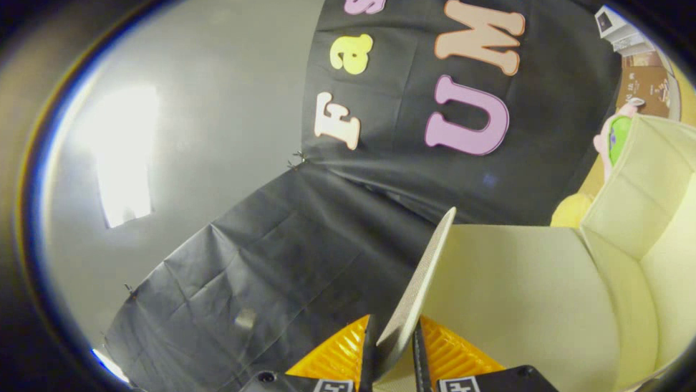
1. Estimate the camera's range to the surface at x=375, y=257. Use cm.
The surface at x=375, y=257 sits about 78.3 cm away.
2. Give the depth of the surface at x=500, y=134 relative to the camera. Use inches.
The camera is 24.6 in from the surface at x=500, y=134.
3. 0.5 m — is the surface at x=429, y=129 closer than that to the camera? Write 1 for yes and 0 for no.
0
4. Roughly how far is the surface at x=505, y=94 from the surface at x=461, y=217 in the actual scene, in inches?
They're about 22.1 in apart.
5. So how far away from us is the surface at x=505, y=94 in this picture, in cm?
It's 55.4 cm away.
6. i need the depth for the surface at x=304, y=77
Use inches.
37.7 in.
